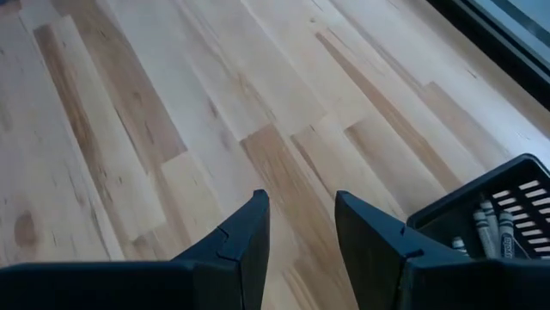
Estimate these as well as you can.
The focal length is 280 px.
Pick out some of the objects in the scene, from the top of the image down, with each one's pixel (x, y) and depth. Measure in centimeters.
black plastic basket: [521, 186], 21.3 cm
crayon: [485, 206], 23.3 cm
crayon: [480, 220], 22.9 cm
crayon: [506, 232], 21.8 cm

